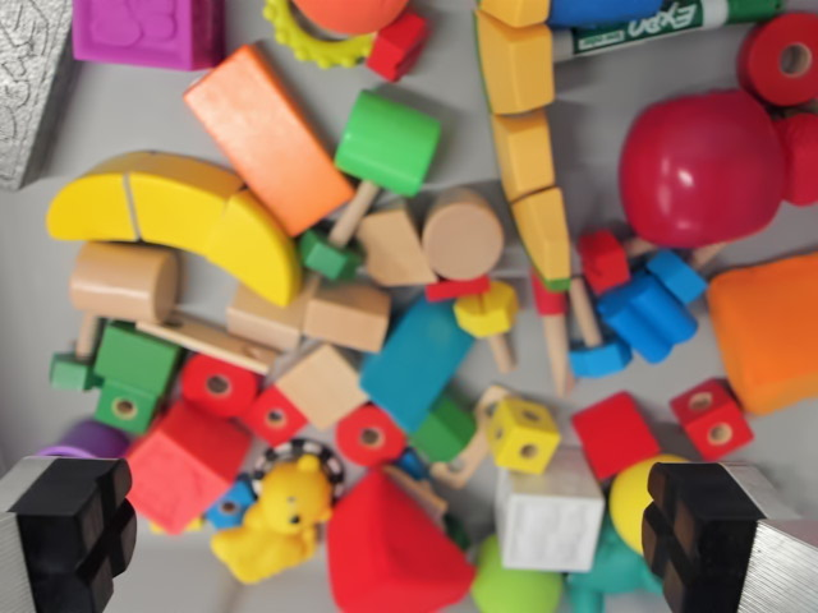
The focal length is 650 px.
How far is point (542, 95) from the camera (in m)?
0.31
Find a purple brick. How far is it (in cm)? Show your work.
Location: (147, 28)
Opposite edges: (73, 35), (224, 35)
Span in the image = 224 − 73 = 151 px
Real span ≈ 6.9 cm
Distance = focal length × real span ÷ span in the image = 650 × 6.9 ÷ 151 = 29.7 cm
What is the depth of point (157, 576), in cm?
44.8
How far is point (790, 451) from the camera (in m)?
0.43
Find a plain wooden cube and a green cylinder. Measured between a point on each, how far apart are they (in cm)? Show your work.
Plain wooden cube: at (320, 383), depth ≈ 39.6 cm
Green cylinder: at (387, 142), depth ≈ 32.2 cm
Difference in the image plane ≈ 13.7 cm
Depth difference = 39.6 − 32.2 = 7.4 cm
Straight-line distance = √(difference in the image plane² + depth difference²) = √(13.7² + 7.4²) = 15.6 cm
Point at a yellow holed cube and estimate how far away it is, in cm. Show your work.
Location: (523, 436)
Opposite edges: (512, 470), (535, 401)
Span in the image = √((535 − 512)² + (470 − 401)²) = 73 px
Real span ≈ 4.6 cm
Distance = focal length × real span ÷ span in the image = 650 × 4.6 ÷ 73 = 41.0 cm
